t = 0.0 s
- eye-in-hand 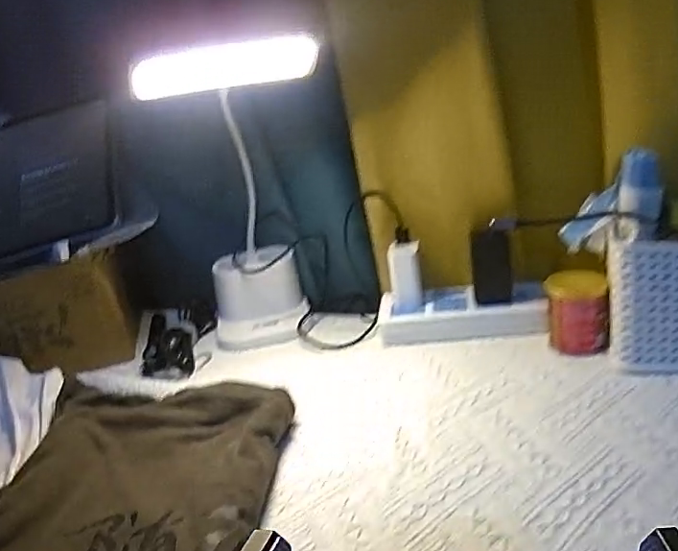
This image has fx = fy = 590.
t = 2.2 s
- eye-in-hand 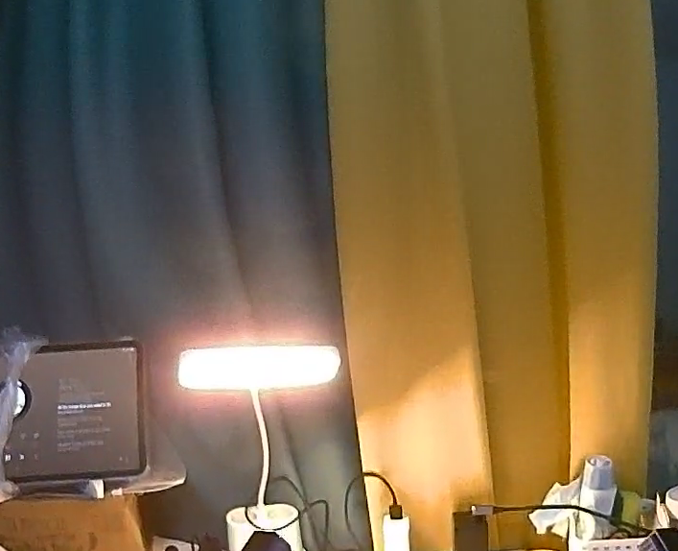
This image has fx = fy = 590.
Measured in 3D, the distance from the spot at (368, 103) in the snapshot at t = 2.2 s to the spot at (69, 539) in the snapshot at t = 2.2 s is 58 cm.
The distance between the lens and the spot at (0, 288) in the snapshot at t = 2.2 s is 79 cm.
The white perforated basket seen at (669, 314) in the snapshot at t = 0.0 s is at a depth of 41 cm.
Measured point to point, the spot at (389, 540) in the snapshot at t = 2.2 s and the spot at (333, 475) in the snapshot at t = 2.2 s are 11 cm apart.
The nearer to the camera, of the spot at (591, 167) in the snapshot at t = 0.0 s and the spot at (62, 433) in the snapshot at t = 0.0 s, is the spot at (62, 433) in the snapshot at t = 0.0 s.
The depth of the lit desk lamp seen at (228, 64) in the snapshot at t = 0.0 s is 46 cm.
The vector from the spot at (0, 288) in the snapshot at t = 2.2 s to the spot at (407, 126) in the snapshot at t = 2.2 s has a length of 64 cm.
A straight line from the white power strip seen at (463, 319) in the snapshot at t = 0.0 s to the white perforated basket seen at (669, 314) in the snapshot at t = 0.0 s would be 19 cm long.
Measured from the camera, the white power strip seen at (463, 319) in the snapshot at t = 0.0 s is 54 cm away.
